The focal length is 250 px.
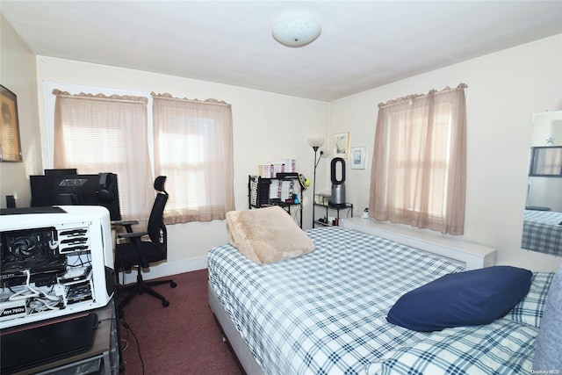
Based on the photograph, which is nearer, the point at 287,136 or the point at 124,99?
the point at 124,99

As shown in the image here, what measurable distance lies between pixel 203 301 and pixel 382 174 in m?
2.64

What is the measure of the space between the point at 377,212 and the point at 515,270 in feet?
7.15

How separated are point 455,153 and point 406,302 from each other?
2.02 metres

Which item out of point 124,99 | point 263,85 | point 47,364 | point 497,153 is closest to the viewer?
point 47,364

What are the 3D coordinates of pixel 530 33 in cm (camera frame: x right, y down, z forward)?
(194, -120, 192)

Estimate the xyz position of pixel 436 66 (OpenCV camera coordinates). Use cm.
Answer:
(163, -127, 258)

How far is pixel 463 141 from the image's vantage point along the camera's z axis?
246 centimetres

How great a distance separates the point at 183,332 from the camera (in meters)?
2.10

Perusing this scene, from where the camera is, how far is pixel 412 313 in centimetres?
108

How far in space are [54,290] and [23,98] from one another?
1.93m

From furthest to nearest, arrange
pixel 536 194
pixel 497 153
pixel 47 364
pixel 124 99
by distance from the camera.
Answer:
pixel 124 99, pixel 497 153, pixel 536 194, pixel 47 364

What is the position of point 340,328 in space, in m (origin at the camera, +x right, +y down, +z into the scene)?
(0.27, 0.63, 1.11)

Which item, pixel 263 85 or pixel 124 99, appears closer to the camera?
pixel 124 99

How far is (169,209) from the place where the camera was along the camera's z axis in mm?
3037

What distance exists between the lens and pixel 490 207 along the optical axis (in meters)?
2.35

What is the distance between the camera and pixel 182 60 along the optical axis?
8.11 ft

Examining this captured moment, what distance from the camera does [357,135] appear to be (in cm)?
364

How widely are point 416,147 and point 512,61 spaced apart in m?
1.06

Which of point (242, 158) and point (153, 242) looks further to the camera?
point (242, 158)

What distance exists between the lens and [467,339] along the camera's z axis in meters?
0.82

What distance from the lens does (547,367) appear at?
580mm

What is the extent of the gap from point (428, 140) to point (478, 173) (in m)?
0.56
